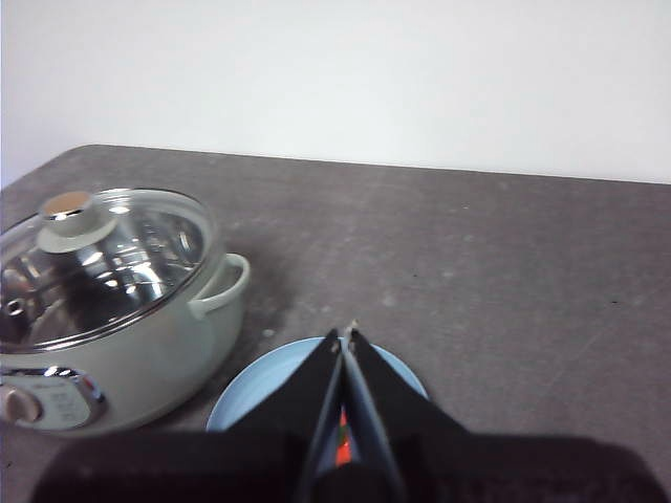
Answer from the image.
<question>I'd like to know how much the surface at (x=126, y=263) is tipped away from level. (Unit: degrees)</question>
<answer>77 deg.</answer>
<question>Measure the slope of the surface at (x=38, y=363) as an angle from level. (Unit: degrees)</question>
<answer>75 deg.</answer>
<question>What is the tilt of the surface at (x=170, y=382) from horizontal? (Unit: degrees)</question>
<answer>89 deg.</answer>
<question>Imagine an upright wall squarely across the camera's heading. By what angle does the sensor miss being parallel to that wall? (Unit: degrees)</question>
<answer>38 deg.</answer>
